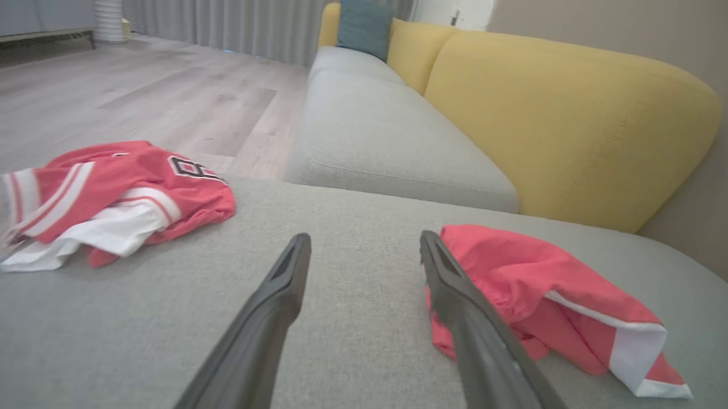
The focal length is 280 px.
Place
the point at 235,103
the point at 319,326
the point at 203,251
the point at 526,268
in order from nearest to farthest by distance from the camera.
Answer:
the point at 526,268 < the point at 319,326 < the point at 203,251 < the point at 235,103

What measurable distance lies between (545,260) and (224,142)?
4.510ft

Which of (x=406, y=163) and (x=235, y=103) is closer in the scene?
(x=406, y=163)

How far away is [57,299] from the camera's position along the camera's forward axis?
0.661 feet

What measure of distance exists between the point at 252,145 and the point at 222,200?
1109 millimetres

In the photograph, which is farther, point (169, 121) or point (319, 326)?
point (169, 121)

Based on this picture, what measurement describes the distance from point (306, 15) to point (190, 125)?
2.480 meters

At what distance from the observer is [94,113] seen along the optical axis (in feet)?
4.014

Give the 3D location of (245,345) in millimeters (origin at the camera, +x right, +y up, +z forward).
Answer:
(-27, -29, 62)

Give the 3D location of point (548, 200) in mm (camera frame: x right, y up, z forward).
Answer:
(445, 38, 662)

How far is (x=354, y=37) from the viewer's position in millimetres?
2336

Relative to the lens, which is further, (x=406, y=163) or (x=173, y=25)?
(x=173, y=25)

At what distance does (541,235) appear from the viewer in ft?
1.394

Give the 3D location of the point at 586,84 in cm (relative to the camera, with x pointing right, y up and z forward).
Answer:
(49.5, 29.5, 59.9)

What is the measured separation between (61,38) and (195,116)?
189.5 cm

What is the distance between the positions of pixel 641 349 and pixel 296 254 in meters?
0.279

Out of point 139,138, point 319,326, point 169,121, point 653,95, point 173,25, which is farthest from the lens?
point 173,25

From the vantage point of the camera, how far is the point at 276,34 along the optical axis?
3090 millimetres

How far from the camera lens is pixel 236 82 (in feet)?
6.989

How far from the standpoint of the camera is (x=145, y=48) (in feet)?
7.916

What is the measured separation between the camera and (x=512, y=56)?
864mm

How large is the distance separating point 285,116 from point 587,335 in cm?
180.6

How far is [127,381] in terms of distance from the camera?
168 mm
